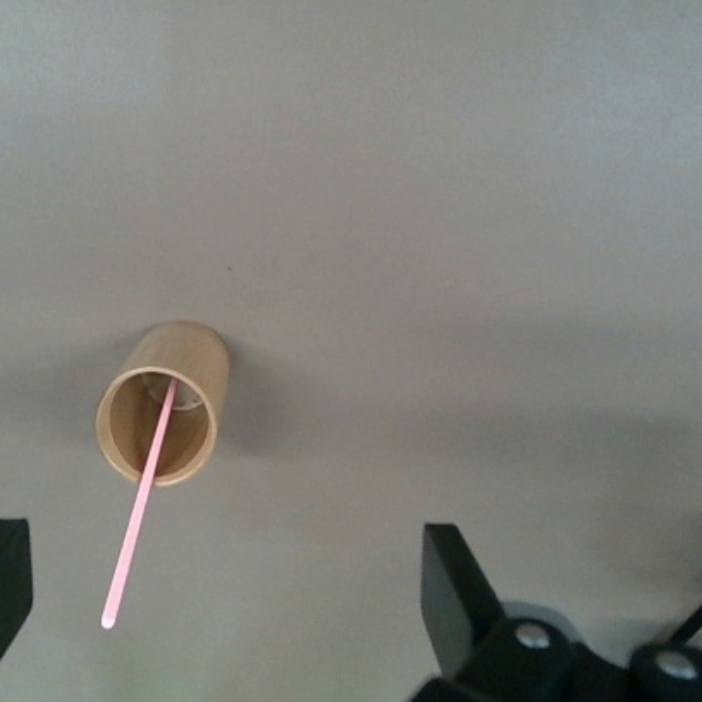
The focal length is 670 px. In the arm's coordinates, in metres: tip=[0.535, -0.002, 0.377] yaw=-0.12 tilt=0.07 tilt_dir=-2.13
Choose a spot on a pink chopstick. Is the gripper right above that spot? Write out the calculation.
Pink chopstick: at (114, 596)
Spot straight below the gripper: (274, 285)
Gap right in the image ≈ -0.086 m
Gap up in the image ≈ -0.143 m
Image right, in the arm's axes = (cos(yaw), sin(yaw)) = (cos(-0.12), sin(-0.12)) = (0.993, -0.120)
Image up, in the arm's axes = (-sin(yaw), cos(yaw)) = (0.120, 0.993)
Move = gap right * image right + gap up * image up = -0.086 * (0.993, -0.120) + (-0.143) * (0.120, 0.993) = (-0.103, -0.132) m
Target = tip + move = (0.535, -0.002) + (-0.103, -0.132) = (0.432, -0.134) m
Distance to move = sqrt((-0.103)^2 + (-0.132)^2) = 0.167 m
Lined up (within 0.02 m)? 0.167 >= 0.02, so no
